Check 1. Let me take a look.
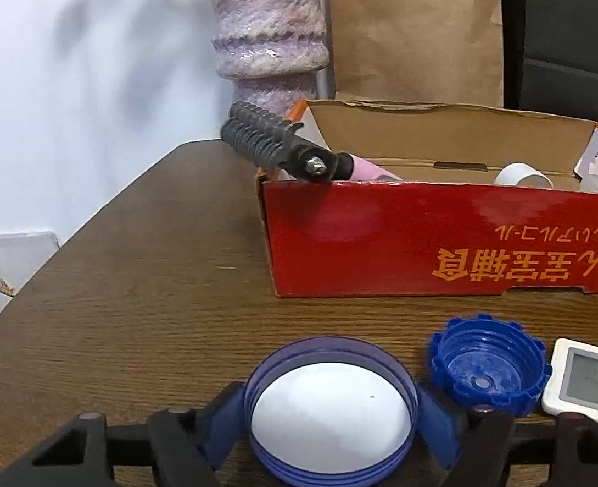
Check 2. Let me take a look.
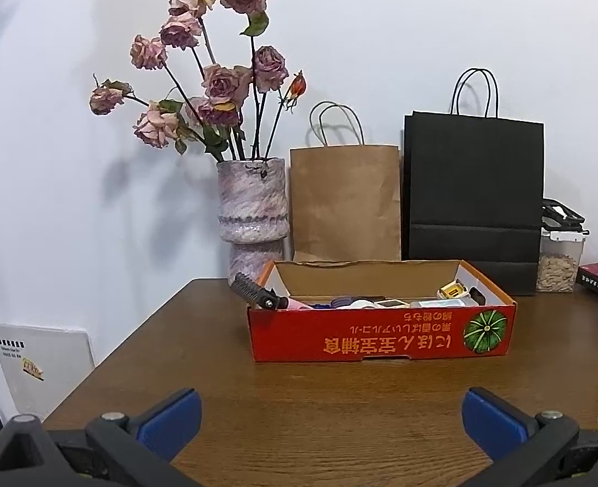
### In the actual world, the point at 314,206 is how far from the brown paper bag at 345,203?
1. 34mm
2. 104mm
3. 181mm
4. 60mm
4. 60mm

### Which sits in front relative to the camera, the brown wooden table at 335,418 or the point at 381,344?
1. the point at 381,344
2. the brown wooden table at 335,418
2. the brown wooden table at 335,418

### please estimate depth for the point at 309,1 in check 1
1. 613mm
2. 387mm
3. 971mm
2. 387mm

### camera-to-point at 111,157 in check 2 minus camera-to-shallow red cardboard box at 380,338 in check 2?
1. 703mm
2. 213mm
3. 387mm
3. 387mm

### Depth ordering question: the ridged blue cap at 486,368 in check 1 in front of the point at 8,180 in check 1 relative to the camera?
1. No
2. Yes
2. Yes

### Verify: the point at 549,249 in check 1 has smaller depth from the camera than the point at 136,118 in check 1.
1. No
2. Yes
2. Yes

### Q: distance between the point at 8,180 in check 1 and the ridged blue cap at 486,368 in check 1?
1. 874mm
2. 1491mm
1. 874mm

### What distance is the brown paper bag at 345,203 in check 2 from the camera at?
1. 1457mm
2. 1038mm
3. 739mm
3. 739mm

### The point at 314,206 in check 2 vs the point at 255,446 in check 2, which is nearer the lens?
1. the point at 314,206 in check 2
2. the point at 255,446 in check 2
2. the point at 255,446 in check 2

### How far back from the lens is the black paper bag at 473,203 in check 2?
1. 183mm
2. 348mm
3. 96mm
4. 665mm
4. 665mm

